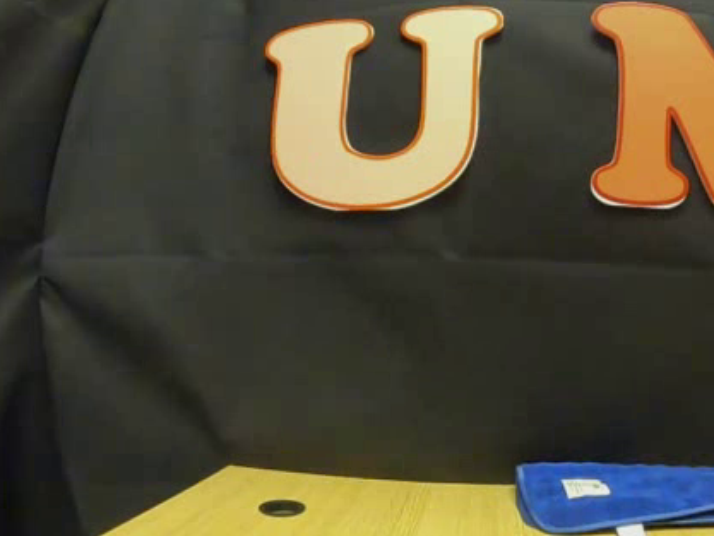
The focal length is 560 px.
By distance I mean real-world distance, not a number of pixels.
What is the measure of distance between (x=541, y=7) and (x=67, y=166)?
0.689 metres

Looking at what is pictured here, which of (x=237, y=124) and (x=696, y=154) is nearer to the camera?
(x=696, y=154)

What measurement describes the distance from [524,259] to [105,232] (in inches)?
21.99

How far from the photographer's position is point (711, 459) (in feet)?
1.807

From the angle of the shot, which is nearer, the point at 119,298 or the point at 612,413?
the point at 612,413

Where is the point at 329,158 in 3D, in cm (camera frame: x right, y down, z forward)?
(-3.9, -16.1, 69.7)

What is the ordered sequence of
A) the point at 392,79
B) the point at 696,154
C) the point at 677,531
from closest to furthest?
the point at 677,531
the point at 696,154
the point at 392,79

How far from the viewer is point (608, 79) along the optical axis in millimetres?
598

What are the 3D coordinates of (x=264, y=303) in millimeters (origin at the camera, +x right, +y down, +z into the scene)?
(-122, 51, 712)

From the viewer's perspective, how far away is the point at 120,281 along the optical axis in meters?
0.703

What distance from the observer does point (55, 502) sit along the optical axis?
25.04 inches

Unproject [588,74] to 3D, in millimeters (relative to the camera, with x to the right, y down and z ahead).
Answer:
(272, -287, 606)

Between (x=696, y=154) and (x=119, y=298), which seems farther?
(x=119, y=298)

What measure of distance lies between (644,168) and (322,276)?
423 millimetres

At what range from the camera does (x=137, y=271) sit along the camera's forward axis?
0.710 m

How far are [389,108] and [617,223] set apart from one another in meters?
0.329

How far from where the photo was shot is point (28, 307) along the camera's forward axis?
2.114 feet

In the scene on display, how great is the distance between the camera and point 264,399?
0.715m

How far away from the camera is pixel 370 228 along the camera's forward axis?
681mm

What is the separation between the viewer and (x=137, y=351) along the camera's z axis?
711 mm

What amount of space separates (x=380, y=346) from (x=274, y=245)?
0.662 ft

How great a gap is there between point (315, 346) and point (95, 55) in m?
0.615

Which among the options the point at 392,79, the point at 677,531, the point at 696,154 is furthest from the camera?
the point at 392,79
